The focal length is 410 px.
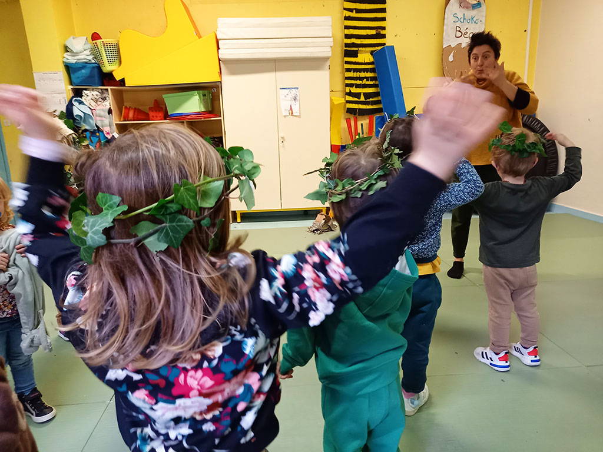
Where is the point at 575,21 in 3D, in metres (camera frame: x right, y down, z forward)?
(3.17, -2.37, 4.79)

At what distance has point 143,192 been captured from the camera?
0.65m

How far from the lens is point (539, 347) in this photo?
84.5 inches

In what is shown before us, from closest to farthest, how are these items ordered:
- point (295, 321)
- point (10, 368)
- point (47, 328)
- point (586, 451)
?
point (295, 321), point (586, 451), point (10, 368), point (47, 328)

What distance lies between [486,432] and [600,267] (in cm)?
229

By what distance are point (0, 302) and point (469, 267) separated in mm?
3048

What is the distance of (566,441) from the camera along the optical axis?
153 centimetres

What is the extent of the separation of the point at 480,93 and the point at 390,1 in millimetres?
5462

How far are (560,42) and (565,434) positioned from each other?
5.06 m

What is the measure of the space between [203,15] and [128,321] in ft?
17.7

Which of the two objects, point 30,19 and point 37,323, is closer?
point 37,323

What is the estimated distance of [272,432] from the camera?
32.2 inches

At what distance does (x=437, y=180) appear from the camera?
565 mm

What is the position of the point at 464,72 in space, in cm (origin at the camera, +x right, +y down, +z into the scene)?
(212, -199, 536)

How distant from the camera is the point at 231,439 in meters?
0.74

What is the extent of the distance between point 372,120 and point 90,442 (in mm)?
4668

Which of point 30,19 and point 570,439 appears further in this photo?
point 30,19

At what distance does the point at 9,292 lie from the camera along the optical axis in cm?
163

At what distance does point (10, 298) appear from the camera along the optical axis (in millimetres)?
1645

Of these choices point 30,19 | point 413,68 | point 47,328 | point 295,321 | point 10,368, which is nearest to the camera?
point 295,321

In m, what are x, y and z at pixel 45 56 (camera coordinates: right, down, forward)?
(-2.87, -1.89, 4.63)

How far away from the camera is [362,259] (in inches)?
23.2
